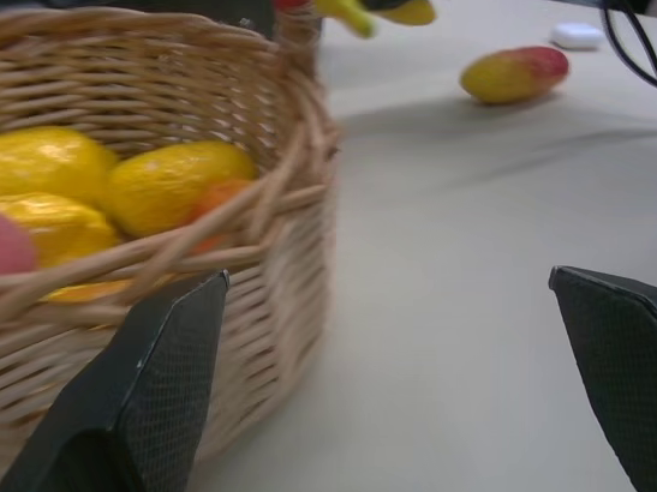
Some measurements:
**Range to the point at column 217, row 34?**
206 mm

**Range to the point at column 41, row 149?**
204 mm

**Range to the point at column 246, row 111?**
227 mm

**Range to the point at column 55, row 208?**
187 mm

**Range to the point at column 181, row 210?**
206 mm

